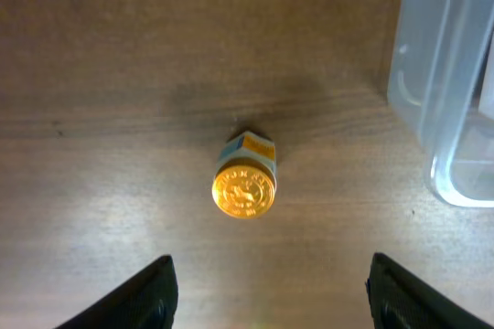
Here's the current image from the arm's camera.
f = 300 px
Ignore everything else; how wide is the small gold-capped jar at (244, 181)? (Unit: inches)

Approximately 1.4 inches

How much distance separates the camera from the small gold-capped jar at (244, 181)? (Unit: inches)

Approximately 7.1 inches

